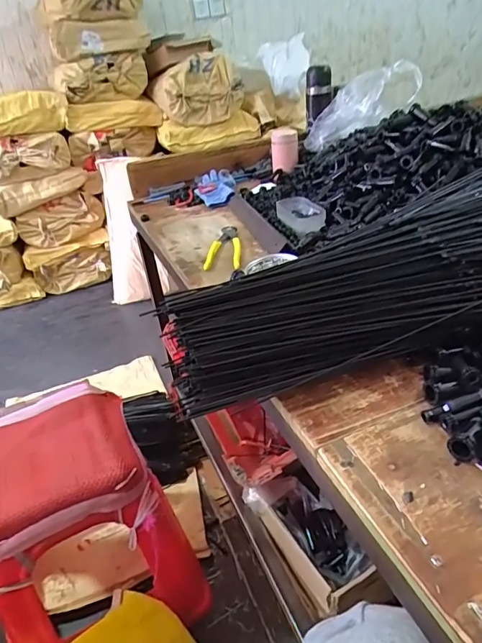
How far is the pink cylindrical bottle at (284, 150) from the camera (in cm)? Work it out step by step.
Edges: (284, 127), (286, 172)
Actual size ≈ 11.4 cm
Size in the image = √((286 − 284)² + (172 − 127)²) = 45 px
Focal length ≈ 460 px
Distance = focal length × actual size ÷ size in the image = 460 × 11.4 ÷ 45 = 116.5 cm
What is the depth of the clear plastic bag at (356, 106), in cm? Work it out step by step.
Edges: (304, 139), (422, 81)
Actual size ≈ 30.2 cm
Size in the image = √((422 − 304)² + (139 − 81)²) = 131 px
Distance = focal length × actual size ÷ size in the image = 460 × 30.2 ÷ 131 = 106.0 cm
